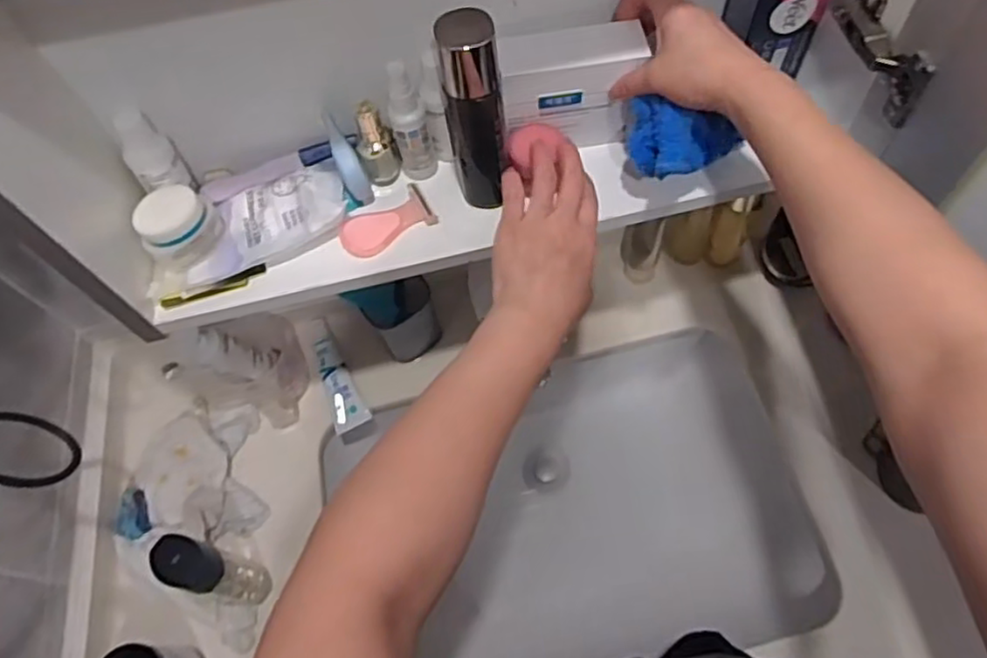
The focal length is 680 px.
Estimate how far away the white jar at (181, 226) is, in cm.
52.8
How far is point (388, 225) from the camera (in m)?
0.55
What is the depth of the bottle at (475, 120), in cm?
49.4
